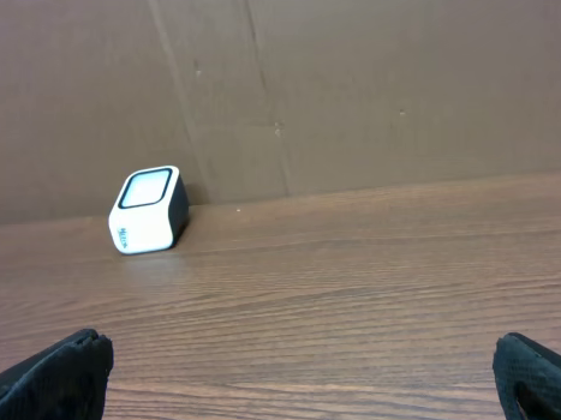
pixel (x=175, y=109) distance from lens: 64.0cm
far object pixel (x=160, y=12) vs pixel (x=37, y=106): Pixel (x=37, y=106)
depth to pixel (x=150, y=271): 52.6cm
pixel (x=118, y=22) z distance from camera: 59.6cm
farther from viewpoint pixel (x=326, y=337) vs pixel (x=135, y=35): Pixel (x=135, y=35)
pixel (x=118, y=22)–pixel (x=160, y=12) distance: 7.2cm
